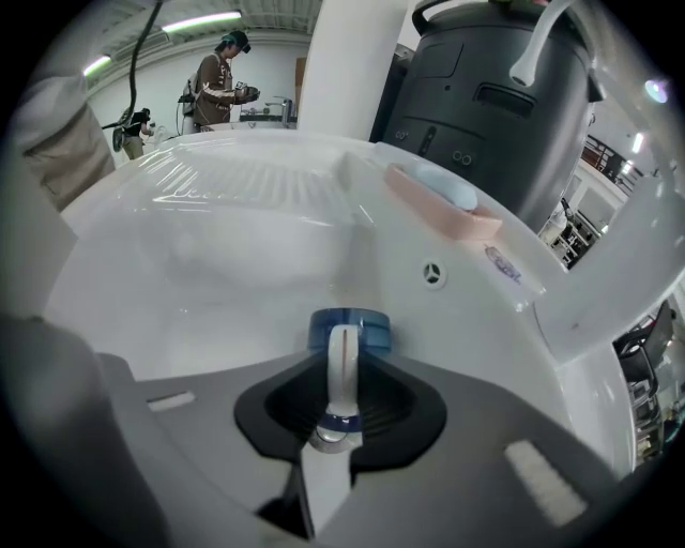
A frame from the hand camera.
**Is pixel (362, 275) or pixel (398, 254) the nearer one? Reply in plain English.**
When pixel (362, 275) and pixel (398, 254) are compared by distance to the camera, the closer is pixel (398, 254).

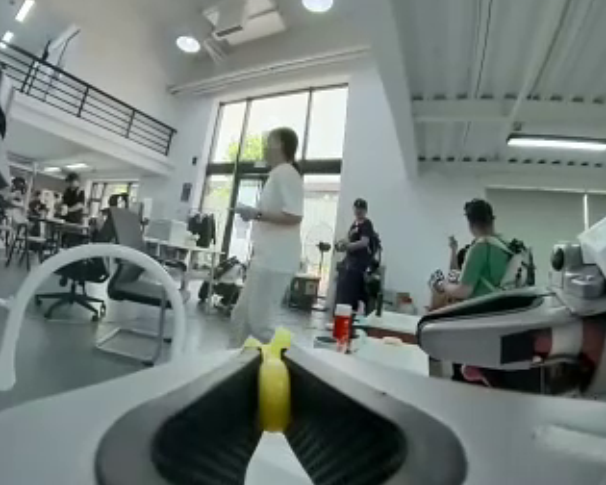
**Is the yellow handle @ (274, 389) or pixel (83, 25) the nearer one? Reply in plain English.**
When the yellow handle @ (274, 389) and pixel (83, 25) are compared by distance to the camera, the closer is the yellow handle @ (274, 389).

